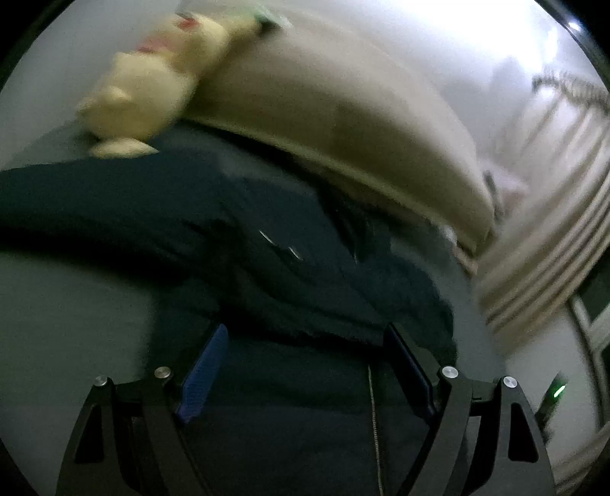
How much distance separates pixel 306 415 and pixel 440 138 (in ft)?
2.291

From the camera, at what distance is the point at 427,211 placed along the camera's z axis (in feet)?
1.988

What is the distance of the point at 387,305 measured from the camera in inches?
13.05

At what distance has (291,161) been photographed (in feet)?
1.762

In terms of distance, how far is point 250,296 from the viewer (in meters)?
0.210

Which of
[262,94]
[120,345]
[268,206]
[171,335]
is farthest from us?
[262,94]

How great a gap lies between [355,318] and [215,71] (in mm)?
564

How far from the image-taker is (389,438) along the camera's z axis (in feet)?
0.603

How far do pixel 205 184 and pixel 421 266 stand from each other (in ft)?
1.777

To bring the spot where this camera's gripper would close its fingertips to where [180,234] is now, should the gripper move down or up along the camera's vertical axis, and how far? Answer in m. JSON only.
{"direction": "up", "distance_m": 0.057}

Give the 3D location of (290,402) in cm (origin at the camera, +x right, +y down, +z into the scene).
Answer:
(-1.4, 12.4, 17.4)

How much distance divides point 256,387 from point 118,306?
13.2 centimetres

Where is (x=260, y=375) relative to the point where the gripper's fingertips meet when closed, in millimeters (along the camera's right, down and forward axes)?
(-38, 64, 47)

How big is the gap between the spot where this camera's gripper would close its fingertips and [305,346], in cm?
10.3

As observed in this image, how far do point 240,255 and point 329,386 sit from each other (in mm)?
157

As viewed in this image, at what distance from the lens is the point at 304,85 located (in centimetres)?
41.3

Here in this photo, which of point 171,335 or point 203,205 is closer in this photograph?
point 171,335

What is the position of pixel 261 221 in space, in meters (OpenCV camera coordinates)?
(-0.058, -0.048, 0.295)

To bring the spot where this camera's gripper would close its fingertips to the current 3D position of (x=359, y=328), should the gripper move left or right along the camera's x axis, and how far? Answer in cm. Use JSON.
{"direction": "right", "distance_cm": 6.1}

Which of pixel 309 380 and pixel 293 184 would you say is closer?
pixel 309 380

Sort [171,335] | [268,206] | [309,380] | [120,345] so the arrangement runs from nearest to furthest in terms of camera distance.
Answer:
[120,345] → [171,335] → [309,380] → [268,206]

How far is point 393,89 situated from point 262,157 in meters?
0.400

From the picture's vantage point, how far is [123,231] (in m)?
0.153

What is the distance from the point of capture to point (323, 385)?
19.9 cm

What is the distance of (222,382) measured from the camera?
159 millimetres

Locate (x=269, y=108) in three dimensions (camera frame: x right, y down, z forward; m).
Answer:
(-0.083, -0.333, 0.434)

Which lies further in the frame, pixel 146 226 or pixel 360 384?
pixel 360 384
